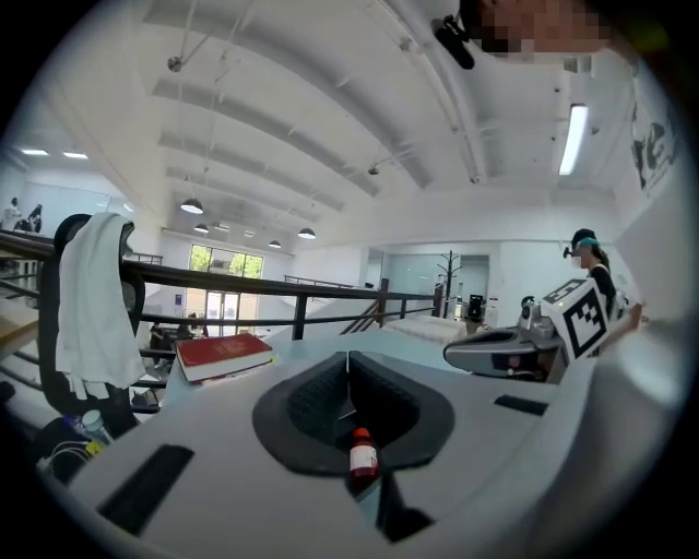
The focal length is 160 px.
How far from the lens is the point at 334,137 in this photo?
2.625m

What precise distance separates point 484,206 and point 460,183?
2.704 feet

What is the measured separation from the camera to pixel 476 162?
85.91 inches

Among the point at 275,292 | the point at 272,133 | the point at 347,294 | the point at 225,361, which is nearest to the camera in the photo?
the point at 225,361

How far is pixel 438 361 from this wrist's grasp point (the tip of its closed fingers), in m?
0.790

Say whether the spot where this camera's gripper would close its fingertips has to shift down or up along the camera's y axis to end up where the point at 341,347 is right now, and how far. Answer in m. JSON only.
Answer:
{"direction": "down", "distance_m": 0.303}

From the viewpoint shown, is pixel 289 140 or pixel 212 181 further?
pixel 212 181

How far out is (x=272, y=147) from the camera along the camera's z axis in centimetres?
286.8

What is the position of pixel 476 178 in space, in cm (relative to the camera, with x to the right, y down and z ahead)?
(265.5, -202.6, 260.6)

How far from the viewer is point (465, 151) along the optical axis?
2024 millimetres

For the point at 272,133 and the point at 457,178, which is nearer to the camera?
the point at 272,133

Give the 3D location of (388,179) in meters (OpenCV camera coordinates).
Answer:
(0.999, -2.440, 3.756)

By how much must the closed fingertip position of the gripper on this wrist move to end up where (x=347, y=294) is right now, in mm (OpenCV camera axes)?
(-15, 87, 1143)

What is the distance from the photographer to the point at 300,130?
8.125 ft

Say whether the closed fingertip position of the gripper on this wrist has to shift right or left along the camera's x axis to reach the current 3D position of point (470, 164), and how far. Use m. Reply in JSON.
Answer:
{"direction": "right", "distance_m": 2.241}

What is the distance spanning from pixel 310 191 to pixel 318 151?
1.646 meters

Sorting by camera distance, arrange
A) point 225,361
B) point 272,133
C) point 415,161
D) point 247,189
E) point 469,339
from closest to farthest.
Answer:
point 469,339
point 225,361
point 272,133
point 415,161
point 247,189

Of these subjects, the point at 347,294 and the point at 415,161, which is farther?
the point at 415,161

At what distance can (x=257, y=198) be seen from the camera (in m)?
4.539

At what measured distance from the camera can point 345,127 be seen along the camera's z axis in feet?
7.718

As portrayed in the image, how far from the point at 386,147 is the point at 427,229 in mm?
2135

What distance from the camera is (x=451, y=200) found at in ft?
11.070

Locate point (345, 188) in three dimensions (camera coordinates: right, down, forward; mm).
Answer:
(-88, -2553, 4455)

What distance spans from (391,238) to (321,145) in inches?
111.84

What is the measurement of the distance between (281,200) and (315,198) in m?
1.234

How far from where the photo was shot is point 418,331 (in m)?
1.368

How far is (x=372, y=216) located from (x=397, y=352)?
15.218ft
